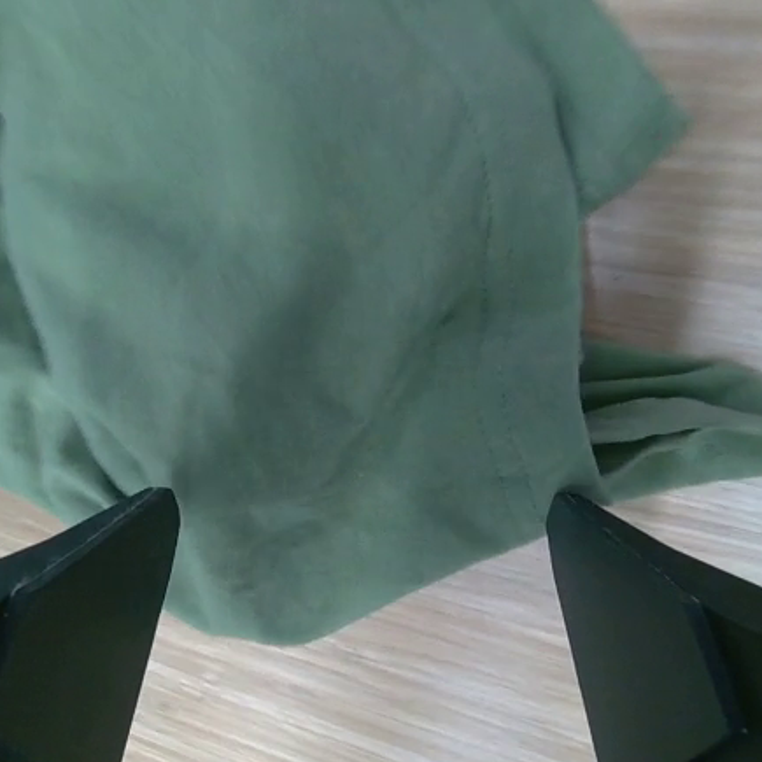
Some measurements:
Q1. How far forward must the end effector still travel before its fingertips draw level with the green cloth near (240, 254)?
1. 6 centimeters 2. 4 centimeters
A1. 2

Q2. Are the gripper and the green cloth aligned to within 2 centimeters?
1. Yes 2. No
A2. 2

